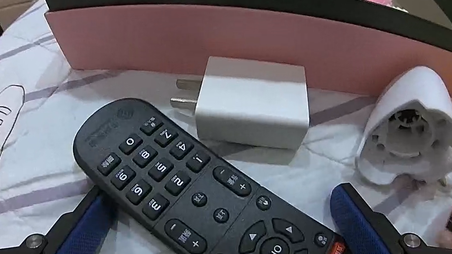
Is this statement true or false: the white plug adapter is not to the left of the black remote control? true
With x increasing toward the image's left edge, which of the white plug adapter or the black remote control has the smaller x? the white plug adapter
If you slide a card upward over the picture from the bottom, which of the white plug adapter or the black remote control disappears sooner? the black remote control
